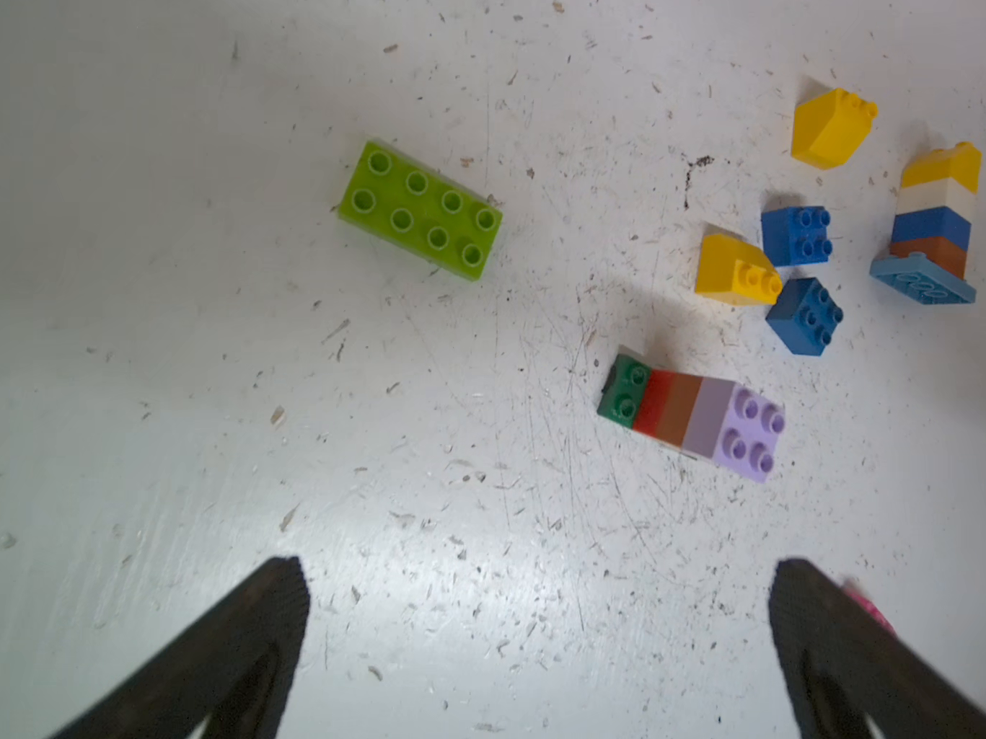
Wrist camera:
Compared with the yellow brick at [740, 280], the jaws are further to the left in the image.
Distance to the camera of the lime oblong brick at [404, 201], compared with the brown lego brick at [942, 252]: closer.
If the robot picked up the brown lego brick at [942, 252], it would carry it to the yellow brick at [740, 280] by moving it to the left in the frame.
